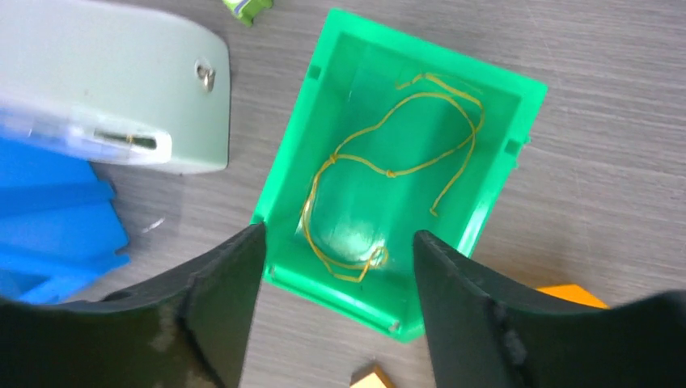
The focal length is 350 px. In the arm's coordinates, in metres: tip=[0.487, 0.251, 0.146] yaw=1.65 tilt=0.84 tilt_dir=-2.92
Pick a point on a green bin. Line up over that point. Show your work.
Green bin: at (370, 208)
Spot straight below the gripper: (364, 209)
Error right in the picture ≈ 0.003 m
Error up in the picture ≈ 0.002 m
Picture right, in the arm's axes = (cos(yaw), sin(yaw)) = (cos(1.65), sin(1.65)) = (-0.079, 0.997)
Picture up, in the arm's axes = (-sin(yaw), cos(yaw)) = (-0.997, -0.079)
Move = error right × picture right + error up × picture up = 0.003 × (-0.079, 0.997) + 0.002 × (-0.997, -0.079) = (-0.002, 0.003) m
Target = tip + move = (0.487, 0.251) + (-0.002, 0.003) = (0.485, 0.254) m
Distance to move = √((-0.002)² + 0.003²) = 0.004 m
Already lined up (within 0.02 m)? 0.004 < 0.02, so yes
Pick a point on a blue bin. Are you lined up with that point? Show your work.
Blue bin: at (63, 234)
Spot straight below the gripper: (364, 209)
Error right in the picture ≈ -0.205 m
Error up in the picture ≈ -0.017 m
Picture right, in the arm's axes = (cos(yaw), sin(yaw)) = (cos(1.65), sin(1.65)) = (-0.079, 0.997)
Picture up, in the arm's axes = (-sin(yaw), cos(yaw)) = (-0.997, -0.079)
Move = error right × picture right + error up × picture up = -0.205 × (-0.079, 0.997) + (-0.017) × (-0.997, -0.079) = (0.033, -0.203) m
Target = tip + move = (0.487, 0.251) + (0.033, -0.203) = (0.520, 0.048) m
Distance to move = √(0.033² + (-0.203)²) = 0.206 m
Lined up (within 0.02 m)? 0.206 ≥ 0.02, so no
